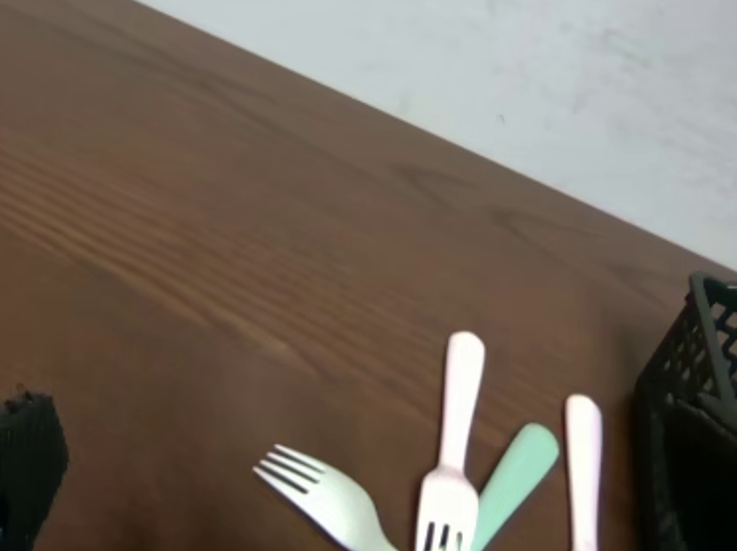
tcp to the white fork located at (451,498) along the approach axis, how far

roughly 138 mm

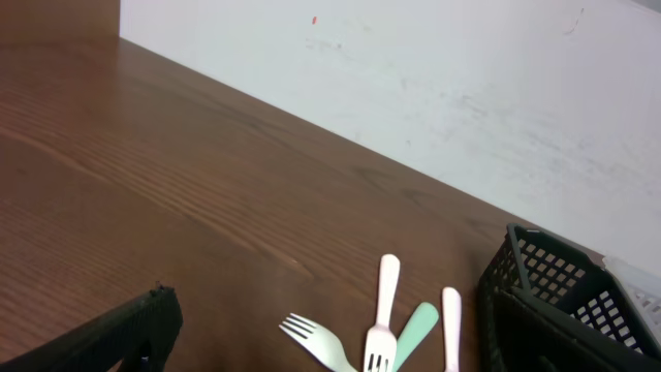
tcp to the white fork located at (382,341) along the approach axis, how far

roughly 138 mm

